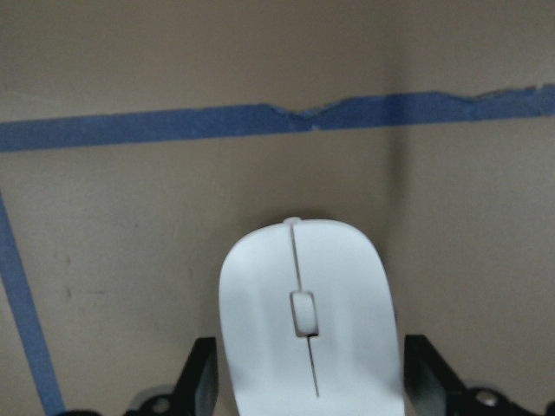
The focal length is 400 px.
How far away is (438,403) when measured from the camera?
0.118m

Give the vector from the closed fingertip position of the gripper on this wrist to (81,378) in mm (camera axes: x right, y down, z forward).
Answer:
(-95, 13, 8)

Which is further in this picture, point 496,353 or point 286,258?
point 496,353

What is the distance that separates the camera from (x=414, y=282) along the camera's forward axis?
0.488ft

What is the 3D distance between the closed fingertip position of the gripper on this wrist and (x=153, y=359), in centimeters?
6.4

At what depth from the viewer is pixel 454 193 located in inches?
5.43

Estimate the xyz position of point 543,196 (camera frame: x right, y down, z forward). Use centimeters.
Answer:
(9.1, -0.4, 13.7)

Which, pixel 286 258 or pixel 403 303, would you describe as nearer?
pixel 286 258

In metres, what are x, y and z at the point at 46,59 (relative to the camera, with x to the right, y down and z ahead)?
(-0.074, -0.048, 0.127)

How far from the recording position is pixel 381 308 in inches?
5.06

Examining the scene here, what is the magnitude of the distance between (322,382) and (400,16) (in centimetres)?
11.8

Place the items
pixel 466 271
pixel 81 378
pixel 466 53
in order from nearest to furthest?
pixel 466 53, pixel 466 271, pixel 81 378

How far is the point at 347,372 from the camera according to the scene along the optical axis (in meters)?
0.132

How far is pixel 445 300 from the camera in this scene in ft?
0.496

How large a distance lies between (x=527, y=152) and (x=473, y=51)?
3.9cm

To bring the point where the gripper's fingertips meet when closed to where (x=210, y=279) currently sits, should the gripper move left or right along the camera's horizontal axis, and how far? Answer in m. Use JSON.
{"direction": "left", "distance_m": 0.038}

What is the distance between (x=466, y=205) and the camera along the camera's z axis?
0.456 feet

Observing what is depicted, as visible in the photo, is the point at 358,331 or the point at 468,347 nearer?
the point at 358,331

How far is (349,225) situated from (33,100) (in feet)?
0.366

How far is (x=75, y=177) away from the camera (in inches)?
5.50

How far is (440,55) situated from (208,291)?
114 millimetres

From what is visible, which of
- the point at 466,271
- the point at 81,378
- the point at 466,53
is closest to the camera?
the point at 466,53

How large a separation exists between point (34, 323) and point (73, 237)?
4.3cm

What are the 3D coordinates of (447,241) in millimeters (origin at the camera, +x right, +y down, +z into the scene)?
(60, 11, 143)

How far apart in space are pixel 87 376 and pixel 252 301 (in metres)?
0.091

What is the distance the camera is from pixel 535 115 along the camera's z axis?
0.423 ft
